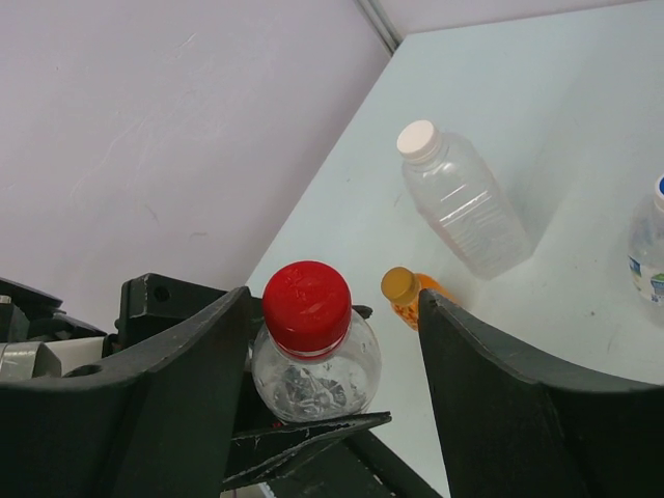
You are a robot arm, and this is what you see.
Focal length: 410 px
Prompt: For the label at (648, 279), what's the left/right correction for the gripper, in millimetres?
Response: 238 mm to the right, more or less.

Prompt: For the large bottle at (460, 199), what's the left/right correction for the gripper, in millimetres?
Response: 122 mm to the right, more or less.

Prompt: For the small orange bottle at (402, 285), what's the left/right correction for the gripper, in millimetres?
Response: 72 mm to the right, more or less.

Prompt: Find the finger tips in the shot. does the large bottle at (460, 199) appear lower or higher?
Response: The large bottle at (460, 199) is higher in the shot.

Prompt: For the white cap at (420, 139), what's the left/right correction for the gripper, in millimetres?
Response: 77 mm to the right, more or less.

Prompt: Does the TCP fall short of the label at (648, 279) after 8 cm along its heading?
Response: yes

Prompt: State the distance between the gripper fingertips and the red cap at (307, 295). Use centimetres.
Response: Distance is 1.1 cm.

